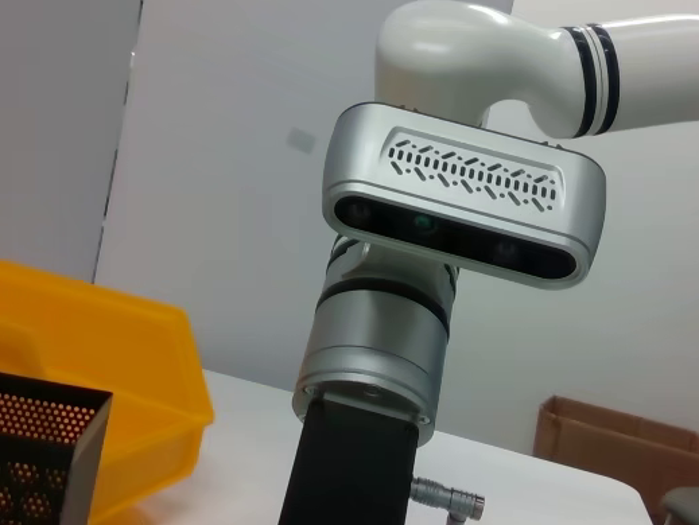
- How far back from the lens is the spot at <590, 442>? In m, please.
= 2.504
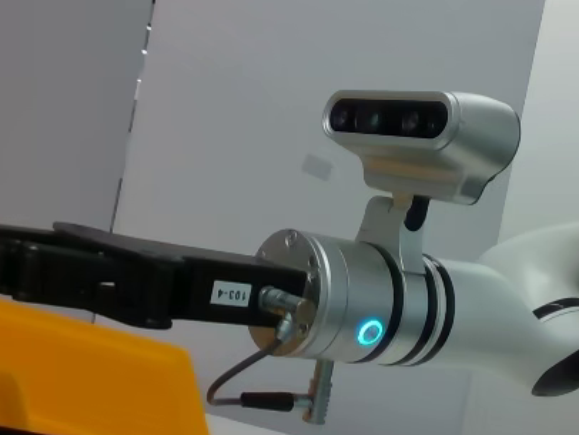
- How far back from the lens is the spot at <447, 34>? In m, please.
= 0.905
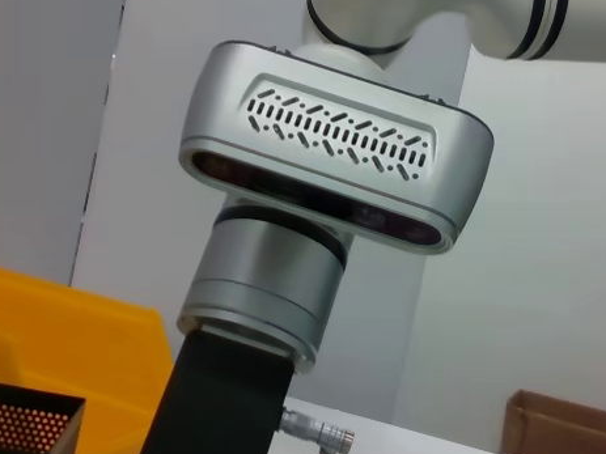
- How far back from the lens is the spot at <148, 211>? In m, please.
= 0.927
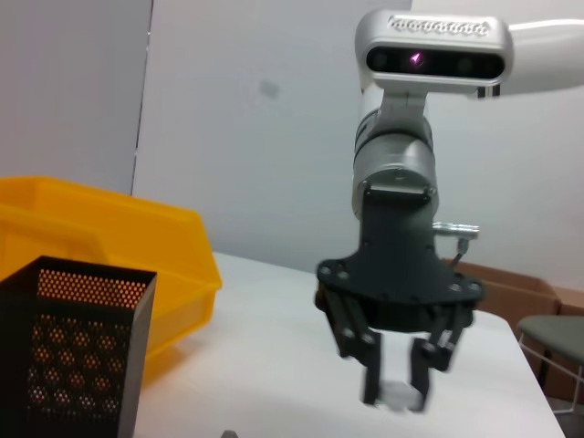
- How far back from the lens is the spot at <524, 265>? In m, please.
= 2.852
